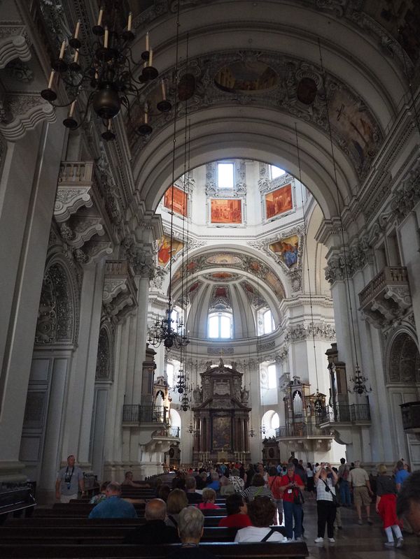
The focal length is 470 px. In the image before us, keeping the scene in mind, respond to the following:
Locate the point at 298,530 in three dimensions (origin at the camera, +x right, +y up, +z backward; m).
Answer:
(1.28, -3.64, -6.74)

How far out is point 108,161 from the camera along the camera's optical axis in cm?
1199

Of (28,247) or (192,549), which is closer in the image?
(192,549)

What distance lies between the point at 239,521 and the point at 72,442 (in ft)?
18.4

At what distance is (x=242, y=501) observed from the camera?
13.4 ft

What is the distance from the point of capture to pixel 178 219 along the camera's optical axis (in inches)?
1004

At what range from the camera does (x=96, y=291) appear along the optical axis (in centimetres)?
1030

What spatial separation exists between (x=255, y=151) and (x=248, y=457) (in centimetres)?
1826

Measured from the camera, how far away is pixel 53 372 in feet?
28.6

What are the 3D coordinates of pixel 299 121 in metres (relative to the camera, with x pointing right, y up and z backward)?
(3.08, 5.40, -15.94)

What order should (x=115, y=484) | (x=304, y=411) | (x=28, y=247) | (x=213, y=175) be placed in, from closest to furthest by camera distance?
(x=115, y=484)
(x=28, y=247)
(x=304, y=411)
(x=213, y=175)

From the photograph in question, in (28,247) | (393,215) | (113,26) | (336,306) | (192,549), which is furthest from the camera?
(336,306)

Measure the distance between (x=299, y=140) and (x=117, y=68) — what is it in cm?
1291

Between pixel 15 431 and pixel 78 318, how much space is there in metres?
3.72

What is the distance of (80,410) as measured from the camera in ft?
30.3

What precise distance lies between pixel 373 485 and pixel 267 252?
16076 millimetres

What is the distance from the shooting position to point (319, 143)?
16.2 m

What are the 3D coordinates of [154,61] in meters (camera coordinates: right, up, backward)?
(-1.52, 5.97, -12.71)

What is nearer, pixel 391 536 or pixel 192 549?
pixel 192 549

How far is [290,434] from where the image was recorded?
77.2ft

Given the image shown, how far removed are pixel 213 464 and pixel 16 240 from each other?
22.8 m

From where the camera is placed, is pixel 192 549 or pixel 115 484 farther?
pixel 115 484

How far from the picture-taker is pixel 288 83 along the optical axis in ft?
48.5
